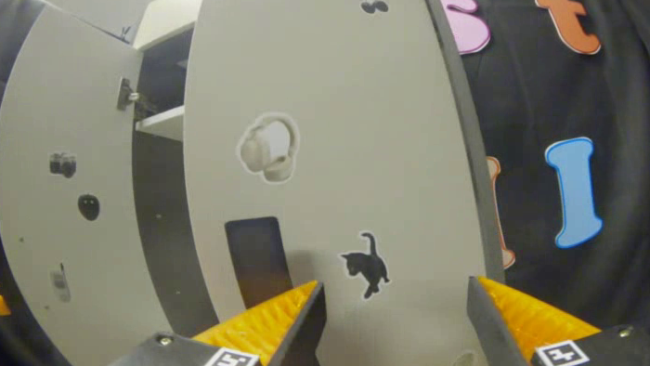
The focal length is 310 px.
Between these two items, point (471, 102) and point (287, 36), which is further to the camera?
point (471, 102)

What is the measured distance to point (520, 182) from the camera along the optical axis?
602mm

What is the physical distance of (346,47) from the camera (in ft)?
0.781

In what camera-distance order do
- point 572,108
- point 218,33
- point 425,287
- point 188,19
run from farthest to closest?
point 572,108, point 188,19, point 425,287, point 218,33

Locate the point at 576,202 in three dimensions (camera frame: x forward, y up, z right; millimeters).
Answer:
(562, -72, 632)

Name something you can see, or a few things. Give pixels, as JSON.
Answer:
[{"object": "cat", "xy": [366, 265]}]

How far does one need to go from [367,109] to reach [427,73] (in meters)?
0.095

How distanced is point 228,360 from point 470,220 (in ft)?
0.864

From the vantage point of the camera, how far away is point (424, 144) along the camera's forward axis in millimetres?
261

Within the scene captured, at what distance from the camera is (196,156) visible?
18.3cm

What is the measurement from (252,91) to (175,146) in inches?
16.43

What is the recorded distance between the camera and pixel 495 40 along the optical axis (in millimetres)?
593

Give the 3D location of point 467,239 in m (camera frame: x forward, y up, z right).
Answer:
(0.269, -0.067, 0.140)

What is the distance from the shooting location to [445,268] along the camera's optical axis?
0.255m

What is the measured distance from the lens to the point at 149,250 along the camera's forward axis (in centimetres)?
41.9

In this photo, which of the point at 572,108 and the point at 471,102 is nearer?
the point at 471,102

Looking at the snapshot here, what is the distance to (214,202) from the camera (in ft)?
0.609

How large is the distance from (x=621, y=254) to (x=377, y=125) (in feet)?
2.895
